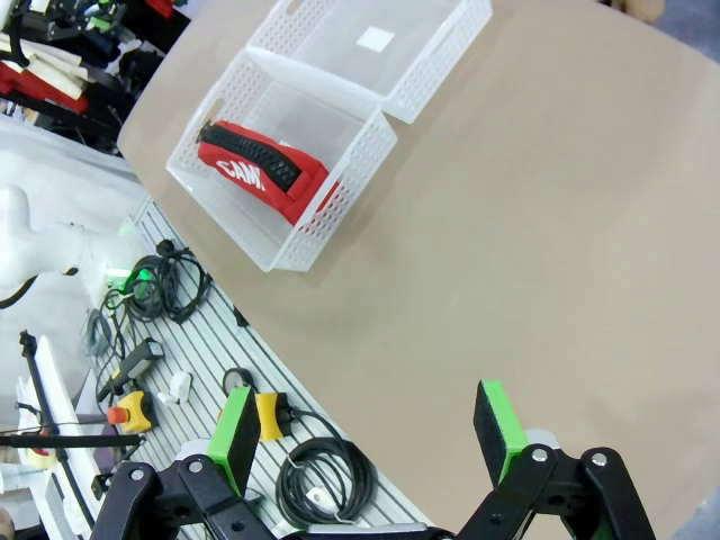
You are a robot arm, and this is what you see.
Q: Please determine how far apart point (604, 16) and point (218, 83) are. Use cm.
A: 53.1
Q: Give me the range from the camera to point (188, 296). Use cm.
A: 78.8
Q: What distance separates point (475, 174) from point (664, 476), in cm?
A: 35.9
